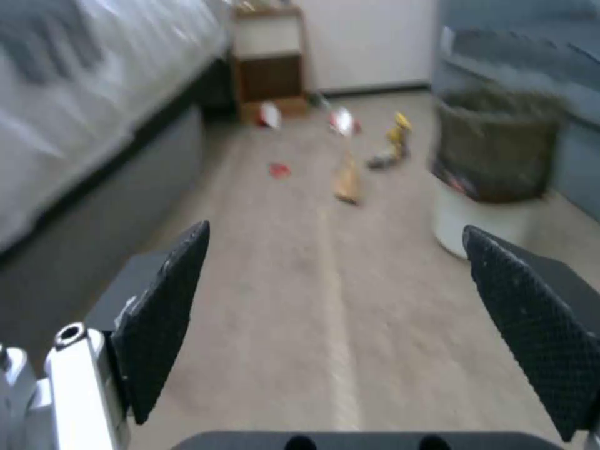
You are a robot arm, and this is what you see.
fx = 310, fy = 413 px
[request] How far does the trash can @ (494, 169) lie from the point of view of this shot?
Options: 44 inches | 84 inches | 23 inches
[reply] 23 inches
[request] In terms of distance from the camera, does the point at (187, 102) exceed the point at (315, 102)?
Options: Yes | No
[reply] No
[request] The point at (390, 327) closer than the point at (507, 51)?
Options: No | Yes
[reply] Yes
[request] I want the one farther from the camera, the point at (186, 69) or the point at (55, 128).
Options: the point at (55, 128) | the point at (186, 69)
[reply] the point at (186, 69)
